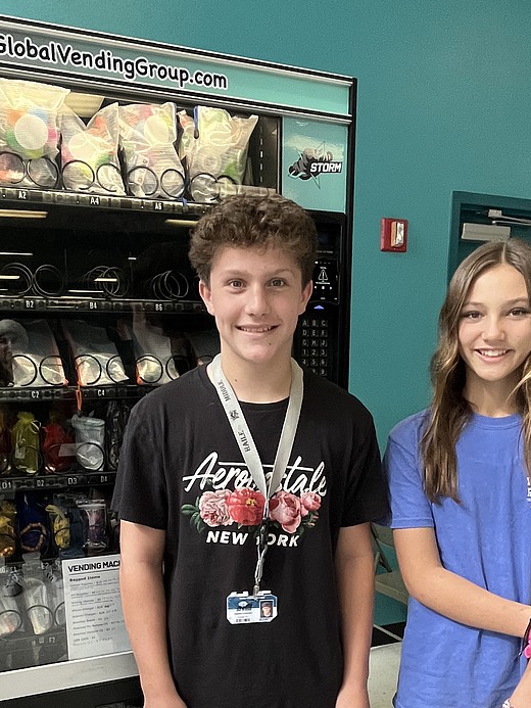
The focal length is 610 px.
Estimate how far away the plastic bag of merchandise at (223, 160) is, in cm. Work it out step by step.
Opposite edges: (208, 107), (208, 203)
Physical size: about 22.5 cm
Apparent size = 203 - 107 = 96 px
Depth = focal length * physical size / apparent size = 610 * 22.5 / 96 = 143.0 cm
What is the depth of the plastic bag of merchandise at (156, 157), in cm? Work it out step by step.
Opposite edges: (142, 103), (156, 199)
Physical size: about 22.1 cm
Apparent size = sqrt((156 - 142)^2 + (199 - 103)^2) = 97 px
Depth = focal length * physical size / apparent size = 610 * 22.1 / 97 = 139.0 cm
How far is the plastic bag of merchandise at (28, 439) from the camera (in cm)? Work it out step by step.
Opposite edges: (25, 411), (27, 474)
Physical size: about 15.9 cm
Apparent size = sqrt((27 - 25)^2 + (474 - 411)^2) = 63 px
Depth = focal length * physical size / apparent size = 610 * 15.9 / 63 = 154.0 cm
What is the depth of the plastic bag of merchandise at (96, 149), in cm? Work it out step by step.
Opposite edges: (113, 103), (112, 195)
Physical size: about 20.8 cm
Apparent size = sqrt((113 - 112)^2 + (195 - 103)^2) = 92 px
Depth = focal length * physical size / apparent size = 610 * 20.8 / 92 = 137.9 cm
